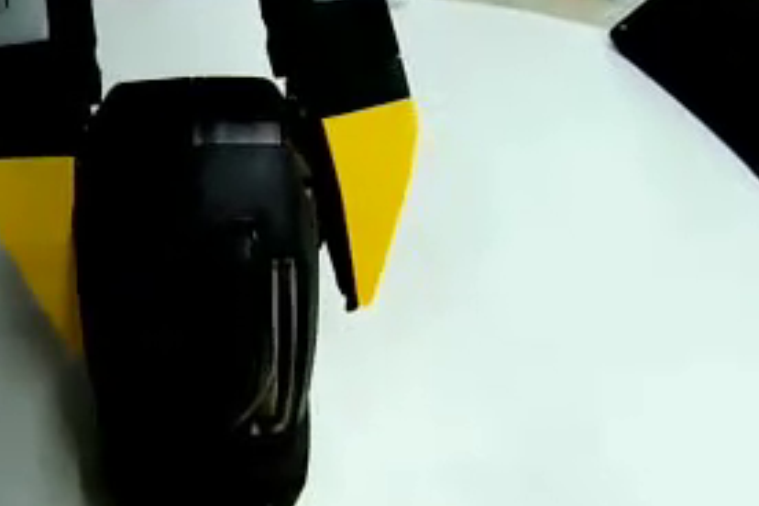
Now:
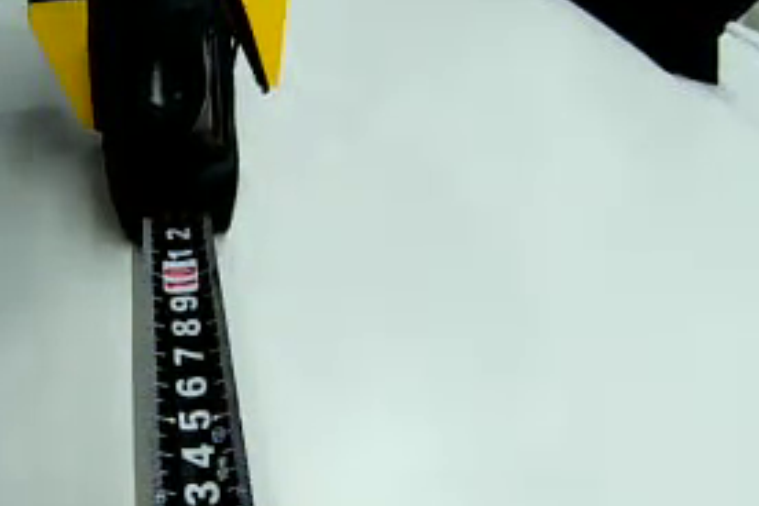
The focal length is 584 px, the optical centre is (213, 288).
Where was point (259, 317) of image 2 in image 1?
out of view
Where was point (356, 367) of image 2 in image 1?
out of view
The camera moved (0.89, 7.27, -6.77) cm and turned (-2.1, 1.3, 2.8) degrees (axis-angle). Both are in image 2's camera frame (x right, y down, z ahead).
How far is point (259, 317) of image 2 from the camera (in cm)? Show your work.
In image 1: out of view, so can't triangulate
Estimated depth ≈ 17.6 cm
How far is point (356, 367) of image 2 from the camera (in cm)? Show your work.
In image 1: out of view, so can't triangulate
Estimated depth ≈ 16.1 cm
